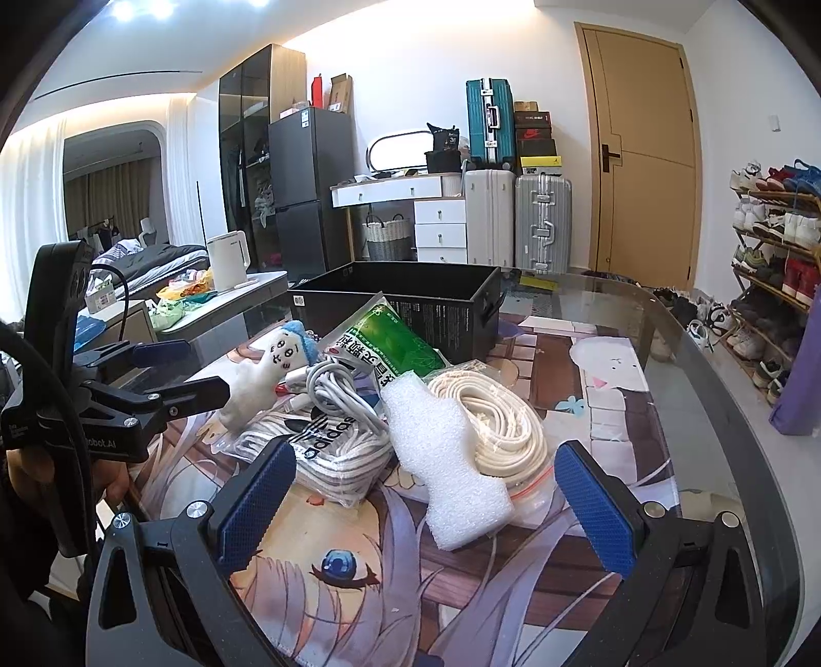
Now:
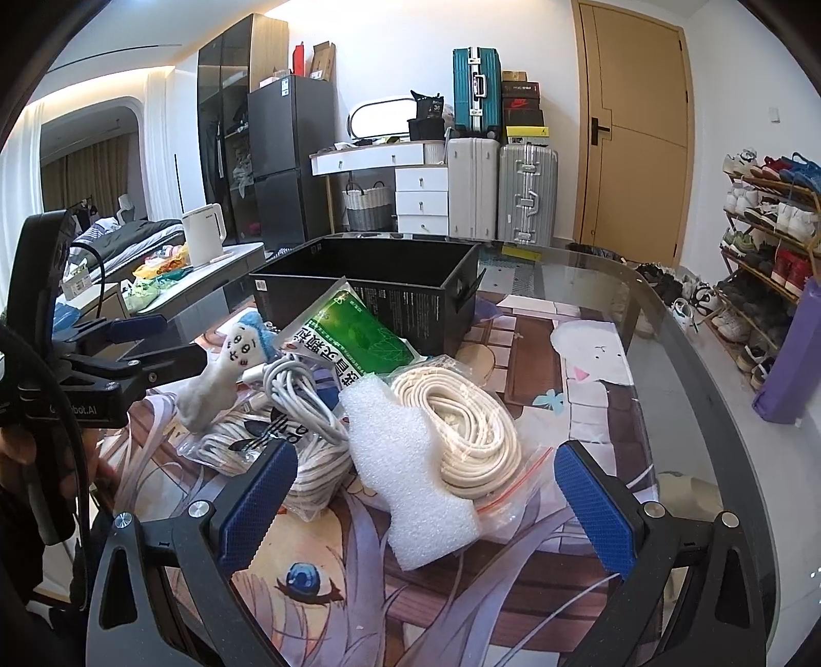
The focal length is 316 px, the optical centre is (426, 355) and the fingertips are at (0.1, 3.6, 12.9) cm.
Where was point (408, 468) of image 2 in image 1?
[445, 451]
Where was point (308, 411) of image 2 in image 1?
[354, 400]
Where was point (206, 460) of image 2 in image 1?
[244, 455]
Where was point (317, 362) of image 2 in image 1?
[357, 366]
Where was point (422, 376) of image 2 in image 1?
[455, 378]
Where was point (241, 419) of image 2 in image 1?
[281, 418]
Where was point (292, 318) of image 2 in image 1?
[333, 327]
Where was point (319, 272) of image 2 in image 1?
[356, 289]
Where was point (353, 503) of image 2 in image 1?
[390, 494]
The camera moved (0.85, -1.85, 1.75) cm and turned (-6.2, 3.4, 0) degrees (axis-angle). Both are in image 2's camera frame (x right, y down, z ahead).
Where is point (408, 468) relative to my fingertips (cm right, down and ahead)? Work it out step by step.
Same point in image 1: (445, 451)
Lens distortion: small
Without the rotation = (445, 451) rotated by (6.2, -3.4, 0) degrees = (426, 415)
Disparity in y = 415 - 468 = -53 px
Pixels from centre = 415 - 355 = 60 px
Depth = (focal length * move down - pixels from centre * move ahead) / disparity = (316 * (-1.85) - 60 * 1.75) / (-53) = (-584.6 - 105) / (-53) = -689.6 / (-53) = 13.0 cm
Right of the camera ~ -0.7 cm
Down from the camera ~ 4.9 cm
Offset = (right, down, depth) - fingertips = (-0.7, 4.9, 13.0) - (0.1, 3.6, 12.9) = (-0.8, 1.3, 0.1) cm
Between the fingers? maybe
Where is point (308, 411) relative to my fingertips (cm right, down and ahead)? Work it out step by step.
Same point in image 1: (354, 400)
Lens distortion: small
Without the rotation = (354, 400) rotated by (6.2, -3.4, 0) degrees = (335, 366)
Disparity in y = 366 - 411 = -45 px
Pixels from centre = 366 - 355 = 11 px
Depth = (focal length * move down - pixels from centre * move ahead) / disparity = (316 * (-1.85) - 11 * 1.75) / (-45) = (-584.6 - 19.25) / (-45) = -603.85 / (-45) = 13.4 cm
Right of the camera ~ -5.3 cm
Down from the camera ~ 2.5 cm
Offset = (right, down, depth) - fingertips = (-5.3, 2.5, 13.4) - (0.1, 3.6, 12.9) = (-5.4, -1.1, 0.5) cm
Between the fingers? no
